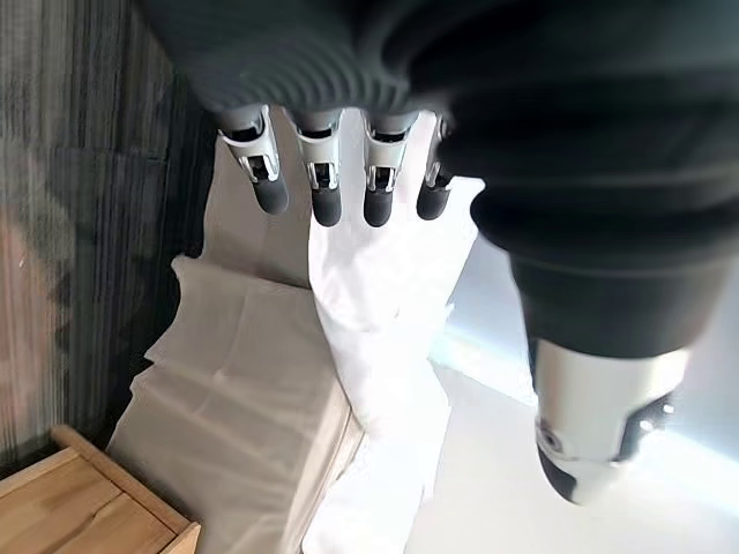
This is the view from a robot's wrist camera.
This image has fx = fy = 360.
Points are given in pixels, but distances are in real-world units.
distance from the spot at pixel (83, 208) to the spot at pixel (640, 434) is roughly 743 mm
From the lens, the spot at pixel (161, 485) is about 685 mm away.
The range from the camera to the spot at pixel (640, 434) is 68 mm.
How much farther the spot at pixel (83, 208) is than the spot at pixel (583, 98) from the camera: 530 mm.
